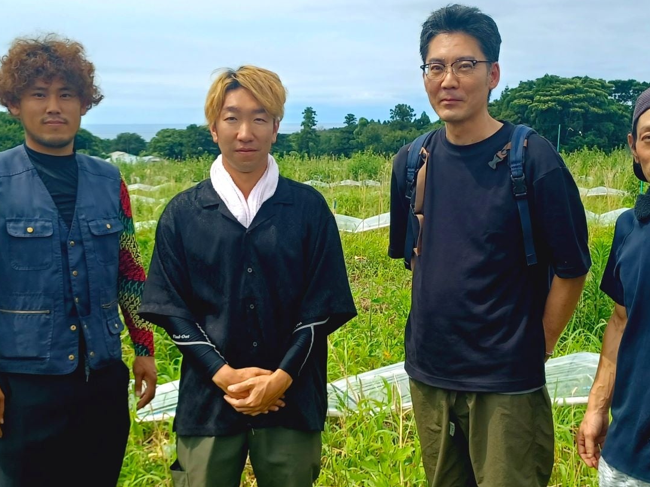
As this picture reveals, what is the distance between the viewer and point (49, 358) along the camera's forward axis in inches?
90.4

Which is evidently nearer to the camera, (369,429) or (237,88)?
(237,88)

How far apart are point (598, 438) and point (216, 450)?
43.6 inches

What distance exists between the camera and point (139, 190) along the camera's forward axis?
13.3m

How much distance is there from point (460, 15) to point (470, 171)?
0.46m

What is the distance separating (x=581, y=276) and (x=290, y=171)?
12.2 meters

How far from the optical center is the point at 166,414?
3705 mm

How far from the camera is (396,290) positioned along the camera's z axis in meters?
6.04

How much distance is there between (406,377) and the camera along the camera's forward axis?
388cm

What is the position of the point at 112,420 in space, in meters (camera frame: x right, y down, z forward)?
(-0.64, 0.54, 2.44)

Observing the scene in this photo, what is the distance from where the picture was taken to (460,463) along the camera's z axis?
2476 mm

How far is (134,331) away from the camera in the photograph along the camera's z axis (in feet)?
8.64

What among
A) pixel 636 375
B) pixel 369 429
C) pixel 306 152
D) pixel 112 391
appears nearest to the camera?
pixel 636 375

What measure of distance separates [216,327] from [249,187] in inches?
16.9

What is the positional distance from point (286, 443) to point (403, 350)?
2.45 m

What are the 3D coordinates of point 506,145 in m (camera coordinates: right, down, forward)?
(0.53, -0.28, 2.32)

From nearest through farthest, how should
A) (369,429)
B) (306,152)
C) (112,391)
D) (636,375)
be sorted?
(636,375) → (112,391) → (369,429) → (306,152)

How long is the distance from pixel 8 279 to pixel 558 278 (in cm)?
159

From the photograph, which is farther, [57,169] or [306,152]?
[306,152]

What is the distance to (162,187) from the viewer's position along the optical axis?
13120mm

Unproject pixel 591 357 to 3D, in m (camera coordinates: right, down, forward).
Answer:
(1.38, 0.59, 4.07)

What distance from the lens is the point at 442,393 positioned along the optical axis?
2419 mm
